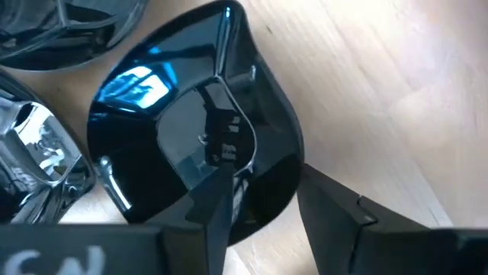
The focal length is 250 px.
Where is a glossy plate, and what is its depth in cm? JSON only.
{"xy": [192, 113], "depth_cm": 10.0}
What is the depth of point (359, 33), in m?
0.10
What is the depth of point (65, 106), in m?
0.13
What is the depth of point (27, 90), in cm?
11.3
